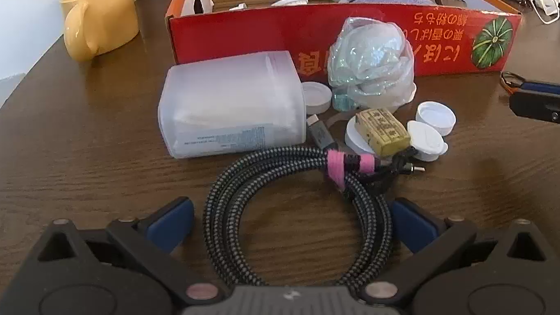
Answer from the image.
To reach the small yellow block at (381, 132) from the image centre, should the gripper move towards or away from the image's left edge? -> Away from
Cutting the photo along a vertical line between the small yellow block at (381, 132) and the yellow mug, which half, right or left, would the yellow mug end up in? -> Left
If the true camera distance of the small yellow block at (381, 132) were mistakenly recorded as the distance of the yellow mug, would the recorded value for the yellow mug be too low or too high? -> Too low
